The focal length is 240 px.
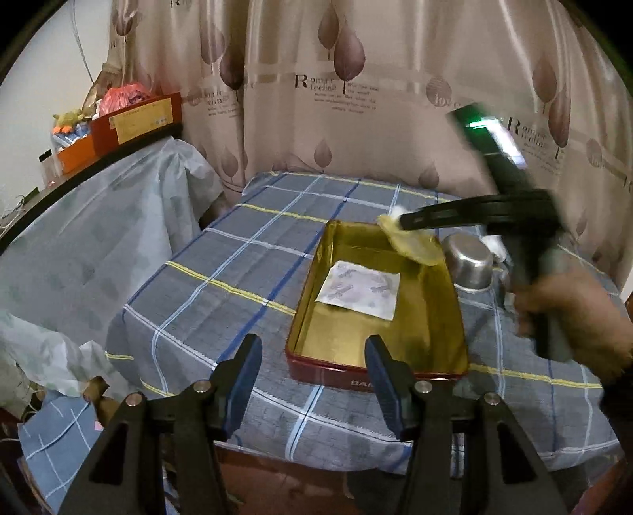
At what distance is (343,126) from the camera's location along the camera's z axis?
52.8 cm

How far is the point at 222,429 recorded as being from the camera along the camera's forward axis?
2.42 inches

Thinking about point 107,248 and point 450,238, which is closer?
point 450,238

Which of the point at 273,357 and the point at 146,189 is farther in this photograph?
the point at 146,189

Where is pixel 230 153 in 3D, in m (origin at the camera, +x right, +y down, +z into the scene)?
(-0.230, -0.336, 0.596)

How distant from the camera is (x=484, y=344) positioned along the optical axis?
0.806 feet

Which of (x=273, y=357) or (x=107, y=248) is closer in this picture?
(x=273, y=357)

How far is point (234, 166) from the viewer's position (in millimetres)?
622

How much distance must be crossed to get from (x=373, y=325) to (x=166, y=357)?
25.5 cm

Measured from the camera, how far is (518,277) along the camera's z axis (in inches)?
5.53

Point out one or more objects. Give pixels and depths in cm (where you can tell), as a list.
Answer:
- covered counter (98,222)
- leaf-print curtain (356,99): 45.4 cm
- red tin (336,377): 20.6 cm
- flat white patterned cloth (360,287): 30.3 cm
- limp yellow-white cloth (411,242)
- upturned steel bowl (469,258): 31.5 cm

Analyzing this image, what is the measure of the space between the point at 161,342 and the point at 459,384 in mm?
354

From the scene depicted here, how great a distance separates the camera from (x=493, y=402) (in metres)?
0.06

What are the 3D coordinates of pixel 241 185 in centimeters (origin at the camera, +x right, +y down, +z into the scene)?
(-20.6, -25.8, 65.8)

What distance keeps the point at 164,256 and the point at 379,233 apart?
69.0cm

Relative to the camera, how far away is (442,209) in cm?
16.1

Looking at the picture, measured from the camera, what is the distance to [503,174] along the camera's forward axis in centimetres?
12.2

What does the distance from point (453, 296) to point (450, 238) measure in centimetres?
15.0
